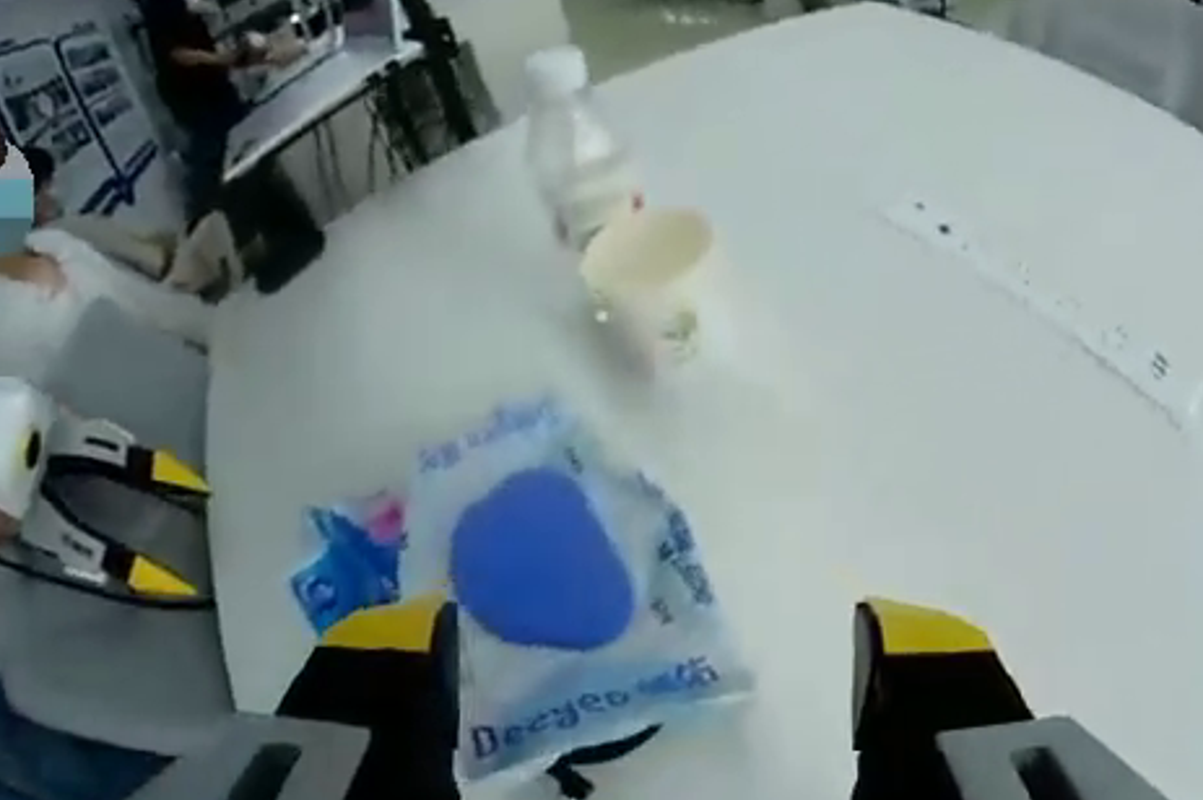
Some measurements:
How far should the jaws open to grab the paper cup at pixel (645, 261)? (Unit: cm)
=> Around 5.7 centimetres, I'd say.
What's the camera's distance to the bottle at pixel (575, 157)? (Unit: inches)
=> It's 10.8 inches away.
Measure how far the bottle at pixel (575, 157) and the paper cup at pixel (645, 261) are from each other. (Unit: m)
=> Around 0.067 metres.
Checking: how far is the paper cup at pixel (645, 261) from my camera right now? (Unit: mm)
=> 281 millimetres from the camera.
